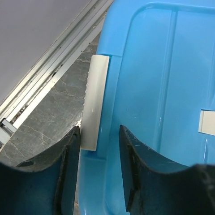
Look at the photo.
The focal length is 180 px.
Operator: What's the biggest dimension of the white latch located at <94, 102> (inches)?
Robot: 3 in
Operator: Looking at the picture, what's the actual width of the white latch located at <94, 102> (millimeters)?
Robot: 16 mm
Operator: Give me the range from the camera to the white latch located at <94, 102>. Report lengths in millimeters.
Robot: 149 mm
